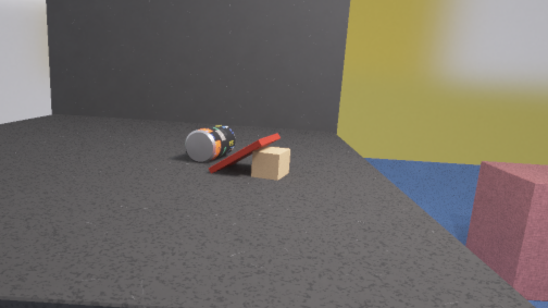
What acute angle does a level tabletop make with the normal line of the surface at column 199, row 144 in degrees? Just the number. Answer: 0
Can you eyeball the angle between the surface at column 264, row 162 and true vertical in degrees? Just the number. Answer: 0
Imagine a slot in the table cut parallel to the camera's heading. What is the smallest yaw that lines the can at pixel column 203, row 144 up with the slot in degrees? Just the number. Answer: 14
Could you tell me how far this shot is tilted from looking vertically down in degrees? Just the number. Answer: 80
